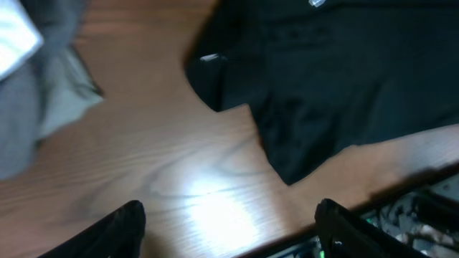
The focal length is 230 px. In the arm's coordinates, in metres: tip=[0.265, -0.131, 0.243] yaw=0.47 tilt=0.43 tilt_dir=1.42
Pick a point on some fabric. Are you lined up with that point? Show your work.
Fabric: at (338, 68)
Spot straight below the gripper: (185, 133)
Offset right in the picture: about 0.247 m
Offset up in the picture: about 0.104 m
Picture right, in the arm's axes = (cos(yaw), sin(yaw)) = (cos(0.47), sin(0.47)) = (0.892, 0.453)
Picture up, in the arm's axes = (-sin(yaw), cos(yaw)) = (-0.453, 0.892)
Move = offset right * picture right + offset up * picture up = 0.247 * (0.892, 0.453) + 0.104 * (-0.453, 0.892) = (0.173, 0.205) m
Goal = tip + move = (0.265, -0.131) + (0.173, 0.205) = (0.438, 0.074) m
Length of the move = sqrt(0.173^2 + 0.205^2) = 0.268 m
Lined up (within 0.02 m)? 0.268 >= 0.02, so no
